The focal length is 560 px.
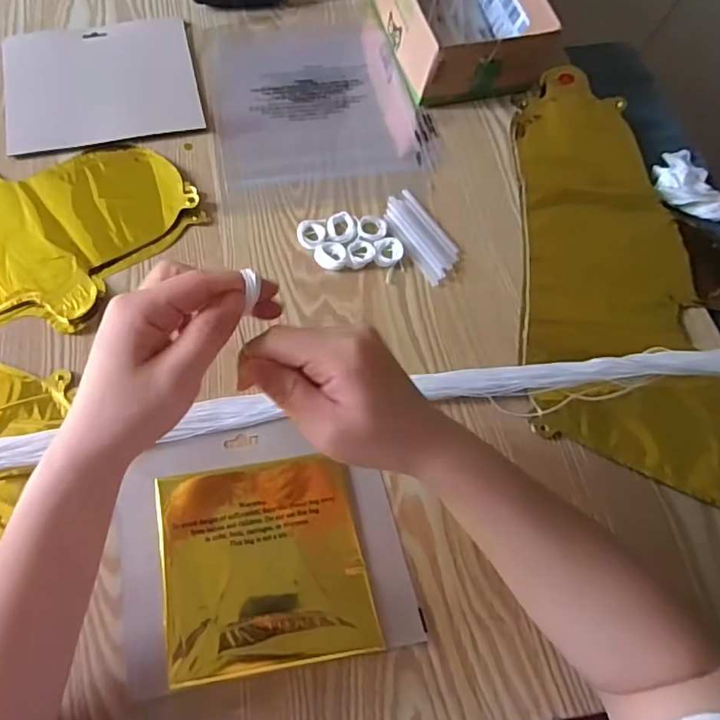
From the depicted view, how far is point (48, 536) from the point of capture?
244mm

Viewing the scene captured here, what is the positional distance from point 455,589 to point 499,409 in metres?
0.14

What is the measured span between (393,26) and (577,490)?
0.49 metres

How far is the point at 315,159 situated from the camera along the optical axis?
21.23 inches

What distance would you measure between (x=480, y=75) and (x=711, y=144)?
130.9 cm

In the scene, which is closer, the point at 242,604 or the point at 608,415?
the point at 242,604

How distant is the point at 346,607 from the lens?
39.2 centimetres

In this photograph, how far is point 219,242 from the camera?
1.593 feet

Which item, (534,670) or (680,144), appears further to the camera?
(680,144)

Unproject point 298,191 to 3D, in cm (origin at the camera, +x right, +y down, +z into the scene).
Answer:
(-6.3, -16.1, 52.3)

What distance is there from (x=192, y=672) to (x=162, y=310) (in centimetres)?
25.0

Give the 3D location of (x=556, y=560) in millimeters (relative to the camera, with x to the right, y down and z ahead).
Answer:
(99, 106, 330)

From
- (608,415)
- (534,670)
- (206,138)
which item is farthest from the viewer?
(206,138)

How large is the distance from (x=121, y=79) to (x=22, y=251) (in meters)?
0.24

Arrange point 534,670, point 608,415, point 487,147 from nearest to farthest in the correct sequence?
point 534,670 < point 608,415 < point 487,147

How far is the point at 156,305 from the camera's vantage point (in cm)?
24.1

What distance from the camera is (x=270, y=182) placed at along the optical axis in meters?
0.52

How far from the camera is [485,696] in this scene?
392mm

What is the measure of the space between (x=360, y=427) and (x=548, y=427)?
0.820 ft

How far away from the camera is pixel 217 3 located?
589mm

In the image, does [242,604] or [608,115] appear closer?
[242,604]

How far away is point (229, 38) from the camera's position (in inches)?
23.30

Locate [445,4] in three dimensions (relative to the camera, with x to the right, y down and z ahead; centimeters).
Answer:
(8.7, -39.3, 62.8)
